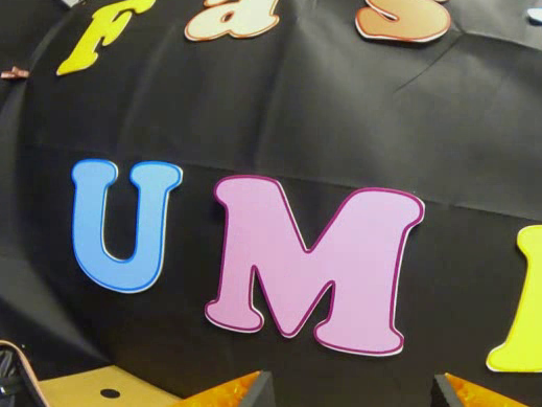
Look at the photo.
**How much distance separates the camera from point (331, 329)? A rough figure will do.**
about 503 millimetres

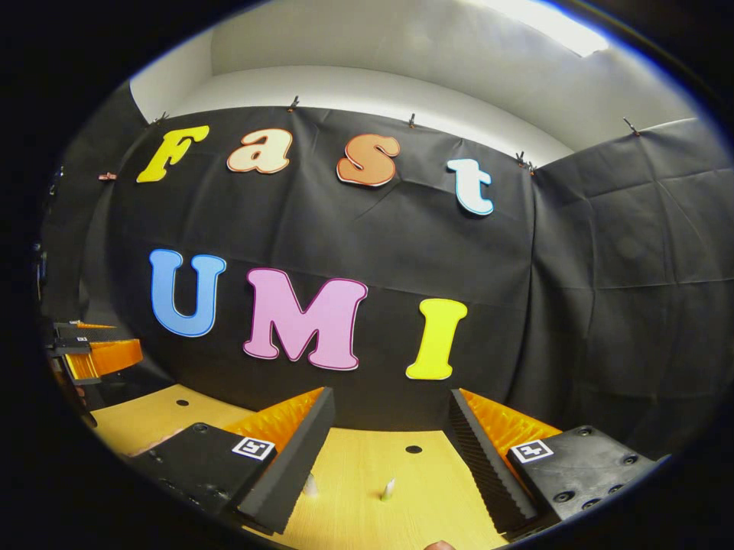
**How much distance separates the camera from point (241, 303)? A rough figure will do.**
about 664 millimetres

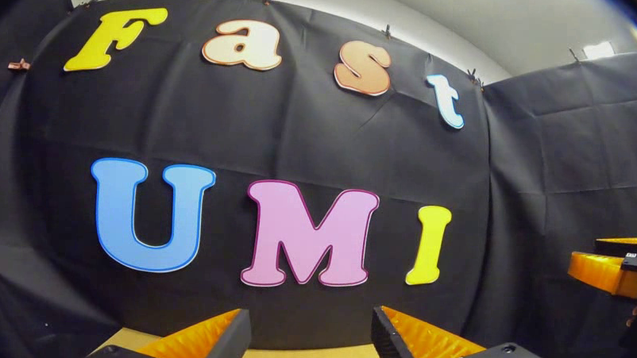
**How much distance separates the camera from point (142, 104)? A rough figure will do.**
about 552 millimetres

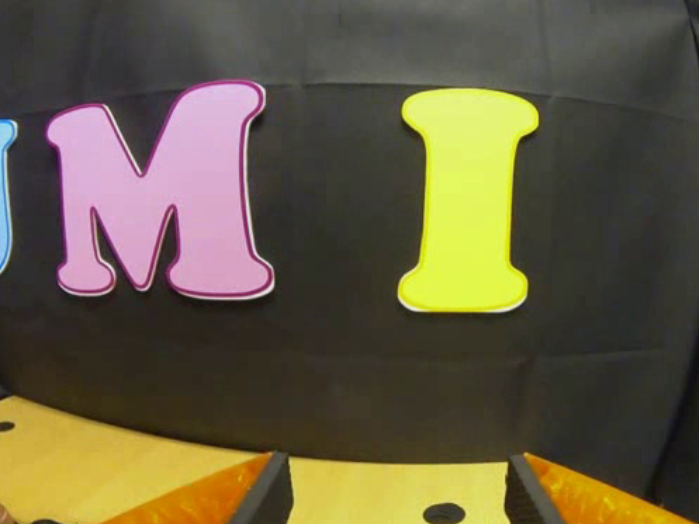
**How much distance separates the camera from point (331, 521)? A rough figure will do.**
about 492 millimetres

